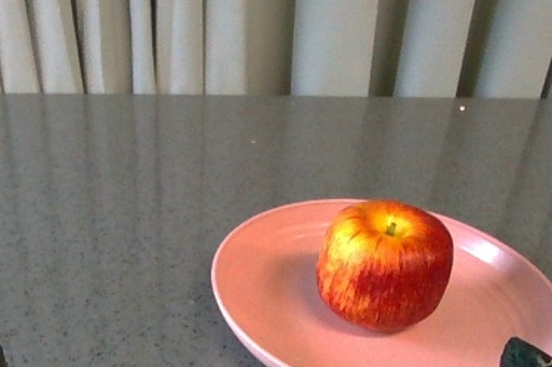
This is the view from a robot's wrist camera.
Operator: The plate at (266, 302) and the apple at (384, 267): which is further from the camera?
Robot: The plate
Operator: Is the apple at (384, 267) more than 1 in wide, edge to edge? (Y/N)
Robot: Y
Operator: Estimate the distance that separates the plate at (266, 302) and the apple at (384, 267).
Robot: About 8.0 cm
